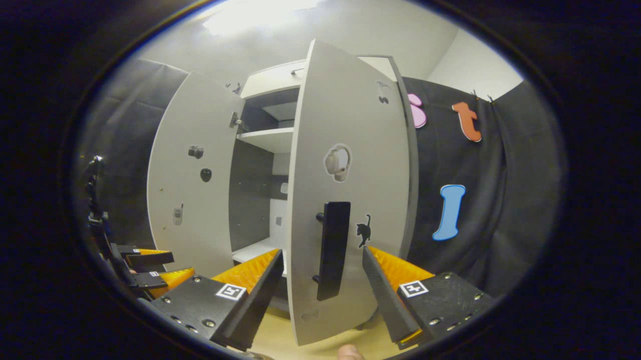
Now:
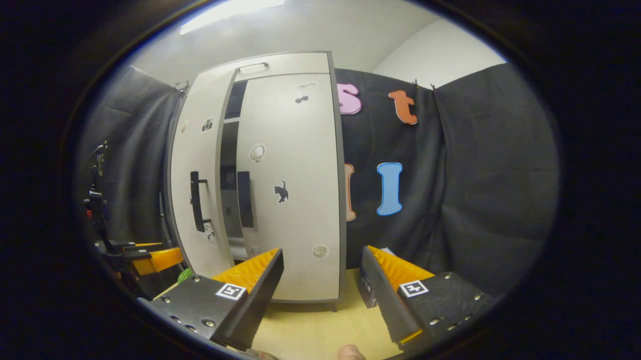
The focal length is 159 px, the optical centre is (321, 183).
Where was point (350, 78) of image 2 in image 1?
[411, 87]
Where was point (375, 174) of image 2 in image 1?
[438, 196]
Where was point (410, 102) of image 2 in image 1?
[474, 116]
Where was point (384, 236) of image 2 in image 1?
[432, 260]
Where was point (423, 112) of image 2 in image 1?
[486, 128]
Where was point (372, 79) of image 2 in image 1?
[433, 88]
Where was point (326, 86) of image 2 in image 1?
[397, 97]
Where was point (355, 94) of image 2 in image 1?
[419, 105]
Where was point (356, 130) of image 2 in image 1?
[422, 147]
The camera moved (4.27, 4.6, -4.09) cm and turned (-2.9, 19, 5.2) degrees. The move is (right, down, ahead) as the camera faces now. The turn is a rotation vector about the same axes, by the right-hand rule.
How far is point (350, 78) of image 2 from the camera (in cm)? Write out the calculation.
Match in image 1: (411, 87)
Lens distortion: too large to triangulate
Estimated depth ≈ 71.6 cm
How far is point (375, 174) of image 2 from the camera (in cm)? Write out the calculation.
Match in image 1: (438, 196)
Lens distortion: too large to triangulate
Estimated depth ≈ 76.9 cm
